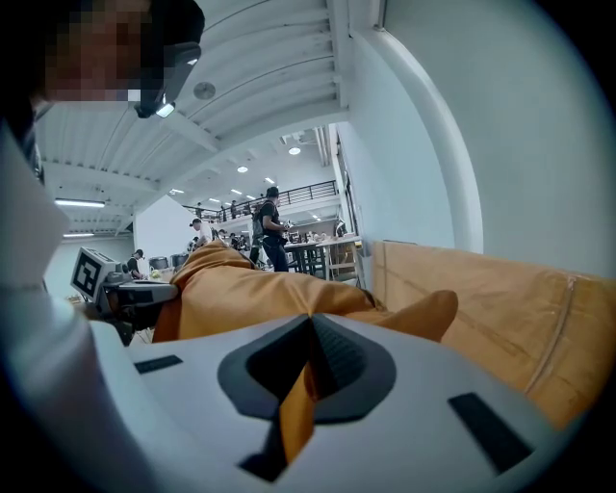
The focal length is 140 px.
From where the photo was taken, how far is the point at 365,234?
7.760ft

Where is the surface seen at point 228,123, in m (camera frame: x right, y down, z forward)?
(-1.129, -1.714, 1.560)

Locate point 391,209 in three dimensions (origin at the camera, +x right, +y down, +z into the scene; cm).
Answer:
(70.6, -28.6, 110.3)

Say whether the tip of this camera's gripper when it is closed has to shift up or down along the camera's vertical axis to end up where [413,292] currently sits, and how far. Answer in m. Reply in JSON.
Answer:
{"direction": "down", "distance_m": 0.249}

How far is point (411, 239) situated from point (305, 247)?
1732mm

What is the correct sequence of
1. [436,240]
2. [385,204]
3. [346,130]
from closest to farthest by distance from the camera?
[436,240] < [385,204] < [346,130]

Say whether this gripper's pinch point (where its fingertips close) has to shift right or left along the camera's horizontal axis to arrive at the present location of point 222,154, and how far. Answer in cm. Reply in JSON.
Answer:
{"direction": "left", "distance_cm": 134.2}

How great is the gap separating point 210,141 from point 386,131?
2313 millimetres

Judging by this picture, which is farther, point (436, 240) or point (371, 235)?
point (371, 235)

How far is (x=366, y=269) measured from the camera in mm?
1775

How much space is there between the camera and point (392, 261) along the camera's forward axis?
42.30 inches

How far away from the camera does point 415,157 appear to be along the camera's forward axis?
59.2cm

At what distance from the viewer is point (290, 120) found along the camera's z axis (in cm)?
159.4

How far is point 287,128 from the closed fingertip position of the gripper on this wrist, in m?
2.28

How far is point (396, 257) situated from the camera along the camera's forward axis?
0.99m

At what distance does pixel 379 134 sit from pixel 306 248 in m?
1.88

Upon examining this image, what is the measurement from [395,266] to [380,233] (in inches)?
23.08

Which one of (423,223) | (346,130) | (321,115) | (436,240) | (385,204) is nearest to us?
(436,240)

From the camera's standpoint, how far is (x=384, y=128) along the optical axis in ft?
2.65

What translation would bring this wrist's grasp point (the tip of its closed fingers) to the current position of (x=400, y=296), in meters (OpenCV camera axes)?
(0.702, 0.340, 0.825)

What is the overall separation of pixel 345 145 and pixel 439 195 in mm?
2596

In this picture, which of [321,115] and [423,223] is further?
[321,115]

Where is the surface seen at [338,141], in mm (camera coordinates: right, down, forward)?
(1303, -4329, 5296)

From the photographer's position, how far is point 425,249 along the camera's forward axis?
602 mm

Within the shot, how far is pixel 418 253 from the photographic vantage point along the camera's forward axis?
67.6 centimetres

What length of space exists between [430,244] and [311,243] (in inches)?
73.16
